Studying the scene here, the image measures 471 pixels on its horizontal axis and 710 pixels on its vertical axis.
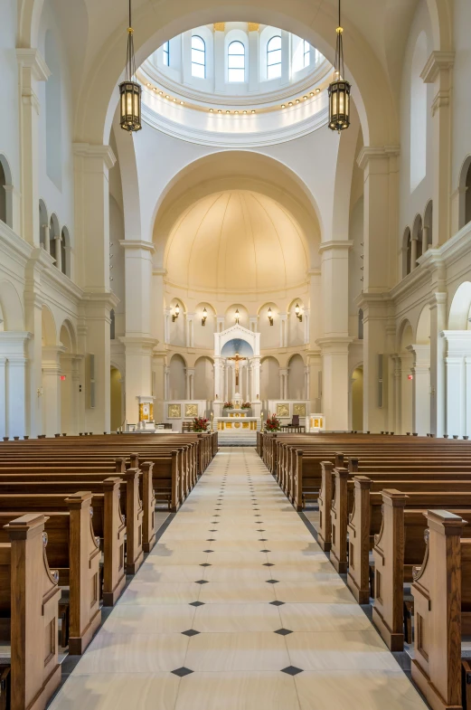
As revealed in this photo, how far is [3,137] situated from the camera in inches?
450

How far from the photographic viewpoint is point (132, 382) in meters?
23.8

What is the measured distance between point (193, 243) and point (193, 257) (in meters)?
0.71

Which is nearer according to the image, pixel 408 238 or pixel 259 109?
pixel 408 238

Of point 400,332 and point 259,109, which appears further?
point 259,109

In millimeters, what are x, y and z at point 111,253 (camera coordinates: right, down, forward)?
(-5320, -4349, 25828)

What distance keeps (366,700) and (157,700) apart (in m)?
1.09

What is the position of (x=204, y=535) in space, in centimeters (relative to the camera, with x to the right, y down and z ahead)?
(-35, 206, 685)

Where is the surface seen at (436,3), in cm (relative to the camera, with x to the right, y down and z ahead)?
(419, -734, 1255)

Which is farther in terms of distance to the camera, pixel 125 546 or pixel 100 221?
pixel 100 221

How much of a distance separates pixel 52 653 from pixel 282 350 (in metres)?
27.4

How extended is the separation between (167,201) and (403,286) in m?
14.3

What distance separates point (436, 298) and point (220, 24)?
18.9m

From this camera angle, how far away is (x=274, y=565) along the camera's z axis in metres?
5.60

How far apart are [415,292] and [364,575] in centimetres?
1126

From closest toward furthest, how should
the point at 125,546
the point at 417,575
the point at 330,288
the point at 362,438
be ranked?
the point at 417,575 < the point at 125,546 < the point at 362,438 < the point at 330,288

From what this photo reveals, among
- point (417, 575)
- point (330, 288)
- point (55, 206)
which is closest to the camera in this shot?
point (417, 575)

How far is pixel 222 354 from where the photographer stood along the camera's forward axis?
30.3 m

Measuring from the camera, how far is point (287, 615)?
14.1 ft

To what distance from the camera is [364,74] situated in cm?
1688

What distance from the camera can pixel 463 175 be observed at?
1206cm

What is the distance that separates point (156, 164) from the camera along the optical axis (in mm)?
23828

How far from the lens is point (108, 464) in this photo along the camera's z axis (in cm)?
660
